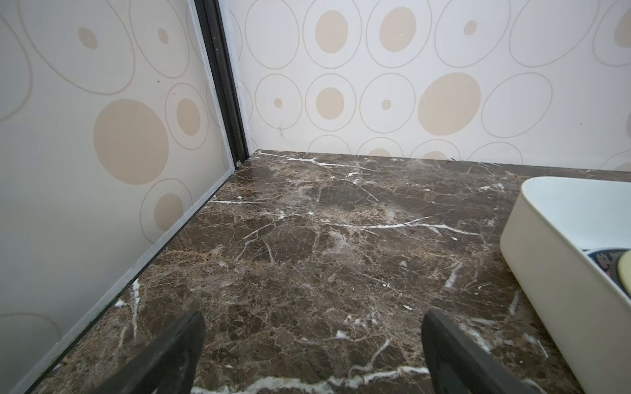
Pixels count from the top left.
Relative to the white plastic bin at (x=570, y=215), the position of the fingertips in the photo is lower.
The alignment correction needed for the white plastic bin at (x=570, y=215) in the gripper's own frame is 295 millimeters right and 42 millimeters down.
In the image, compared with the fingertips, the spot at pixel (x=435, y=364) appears lower.
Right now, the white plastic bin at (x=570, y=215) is 334 millimeters from the gripper tips.
